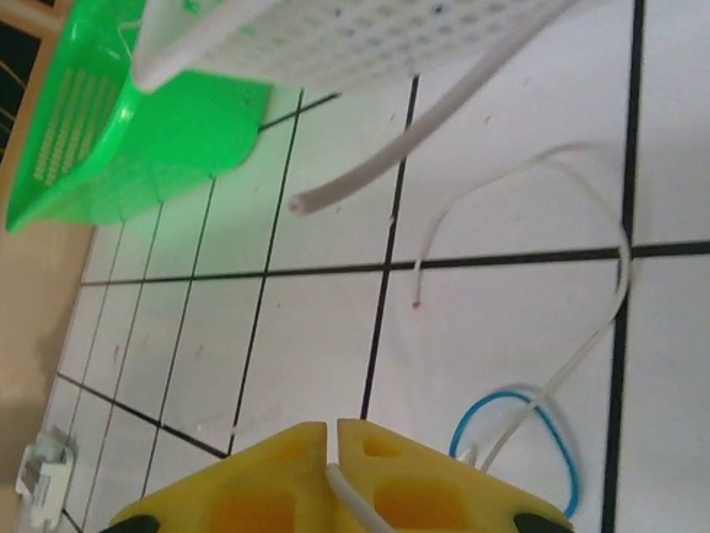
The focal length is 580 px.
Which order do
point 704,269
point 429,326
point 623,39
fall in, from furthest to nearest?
1. point 429,326
2. point 623,39
3. point 704,269

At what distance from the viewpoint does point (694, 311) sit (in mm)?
151

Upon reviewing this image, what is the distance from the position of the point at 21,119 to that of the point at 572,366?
71.1 cm

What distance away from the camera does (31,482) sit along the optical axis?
49.5 cm

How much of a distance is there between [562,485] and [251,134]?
0.275m

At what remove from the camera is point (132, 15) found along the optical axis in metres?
0.562

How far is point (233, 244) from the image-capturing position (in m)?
0.361

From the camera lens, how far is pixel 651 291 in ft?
0.525

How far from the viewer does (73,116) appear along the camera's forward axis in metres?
0.587

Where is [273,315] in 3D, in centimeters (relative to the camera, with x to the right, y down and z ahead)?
(-4.3, 2.6, 30.2)

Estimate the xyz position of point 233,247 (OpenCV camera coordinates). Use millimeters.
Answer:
(-78, -12, 361)

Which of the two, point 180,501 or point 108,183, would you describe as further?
point 108,183

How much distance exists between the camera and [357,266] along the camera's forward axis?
259 mm

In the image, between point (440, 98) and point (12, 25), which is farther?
point (12, 25)

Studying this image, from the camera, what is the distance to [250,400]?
0.299 metres

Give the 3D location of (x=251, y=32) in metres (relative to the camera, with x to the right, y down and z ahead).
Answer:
(-0.036, -0.081, 0.192)

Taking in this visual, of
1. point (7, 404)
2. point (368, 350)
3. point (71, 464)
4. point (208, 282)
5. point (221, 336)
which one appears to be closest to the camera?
point (368, 350)

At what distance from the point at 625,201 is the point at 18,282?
684 mm

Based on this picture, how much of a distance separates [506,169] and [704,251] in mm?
74

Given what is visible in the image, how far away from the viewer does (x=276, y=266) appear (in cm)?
31.4

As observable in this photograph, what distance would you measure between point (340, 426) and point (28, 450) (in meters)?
0.561

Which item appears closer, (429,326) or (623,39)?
(623,39)

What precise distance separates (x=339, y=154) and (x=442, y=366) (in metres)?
0.133
